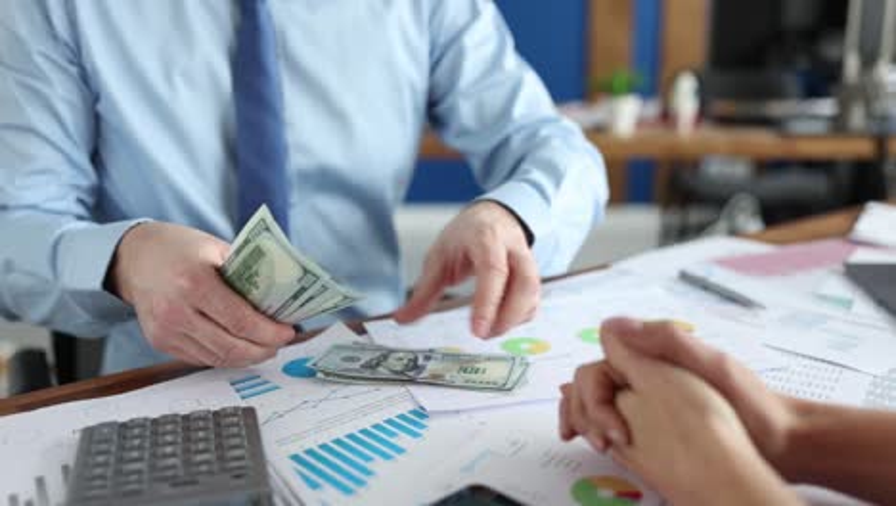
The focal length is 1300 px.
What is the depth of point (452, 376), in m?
0.984
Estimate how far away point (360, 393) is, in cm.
96.5
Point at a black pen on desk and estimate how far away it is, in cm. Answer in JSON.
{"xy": [718, 288], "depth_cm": 118.5}
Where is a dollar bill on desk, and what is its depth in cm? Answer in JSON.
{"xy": [420, 367], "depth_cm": 100.2}
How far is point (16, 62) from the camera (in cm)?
115.8
